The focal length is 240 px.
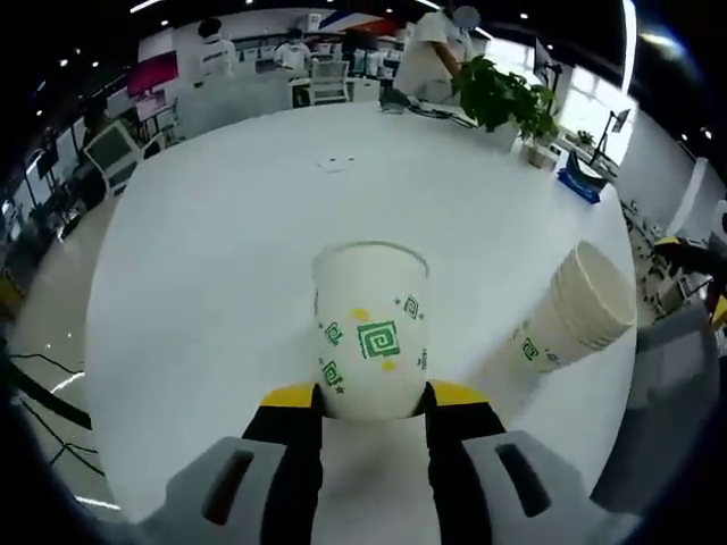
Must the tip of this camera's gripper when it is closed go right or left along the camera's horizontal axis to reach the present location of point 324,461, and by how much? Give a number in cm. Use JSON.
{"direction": "left", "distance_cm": 2.8}

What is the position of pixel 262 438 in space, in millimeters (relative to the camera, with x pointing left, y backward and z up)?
(36, -62, -55)

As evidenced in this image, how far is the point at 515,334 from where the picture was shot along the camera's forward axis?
0.637ft

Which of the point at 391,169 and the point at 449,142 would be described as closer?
the point at 391,169

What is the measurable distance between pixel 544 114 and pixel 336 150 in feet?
2.18

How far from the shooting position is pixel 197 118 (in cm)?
141.1

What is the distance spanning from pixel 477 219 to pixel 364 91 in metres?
3.12

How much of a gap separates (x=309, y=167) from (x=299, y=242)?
7.87 inches

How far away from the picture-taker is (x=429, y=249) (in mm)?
271

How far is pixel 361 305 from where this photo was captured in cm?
10.5

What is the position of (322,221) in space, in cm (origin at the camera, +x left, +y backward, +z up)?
(5.8, -28.7, 6.4)

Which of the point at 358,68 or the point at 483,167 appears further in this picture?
the point at 358,68

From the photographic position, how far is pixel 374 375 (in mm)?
95

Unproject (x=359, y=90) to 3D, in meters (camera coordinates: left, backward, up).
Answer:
(0.125, -2.409, 2.345)

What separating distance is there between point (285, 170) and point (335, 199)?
0.14 meters

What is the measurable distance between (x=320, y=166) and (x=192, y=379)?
1.240ft

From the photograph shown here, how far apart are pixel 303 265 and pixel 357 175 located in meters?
0.21

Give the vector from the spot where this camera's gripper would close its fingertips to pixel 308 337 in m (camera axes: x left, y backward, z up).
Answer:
(0.048, -0.065, -0.002)

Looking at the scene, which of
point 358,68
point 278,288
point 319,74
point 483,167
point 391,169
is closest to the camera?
point 278,288

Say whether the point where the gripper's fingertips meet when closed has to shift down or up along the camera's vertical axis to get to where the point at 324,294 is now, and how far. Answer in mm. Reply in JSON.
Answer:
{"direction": "up", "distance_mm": 41}

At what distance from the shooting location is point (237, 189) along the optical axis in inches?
13.15

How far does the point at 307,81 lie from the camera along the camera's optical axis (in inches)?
80.54

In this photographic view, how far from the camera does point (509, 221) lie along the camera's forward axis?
334 mm

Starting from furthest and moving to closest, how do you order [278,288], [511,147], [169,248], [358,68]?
[358,68], [511,147], [169,248], [278,288]

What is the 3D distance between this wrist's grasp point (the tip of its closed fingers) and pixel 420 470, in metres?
0.10

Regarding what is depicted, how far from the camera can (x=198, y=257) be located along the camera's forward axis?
0.23 metres

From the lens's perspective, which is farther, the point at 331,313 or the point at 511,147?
the point at 511,147
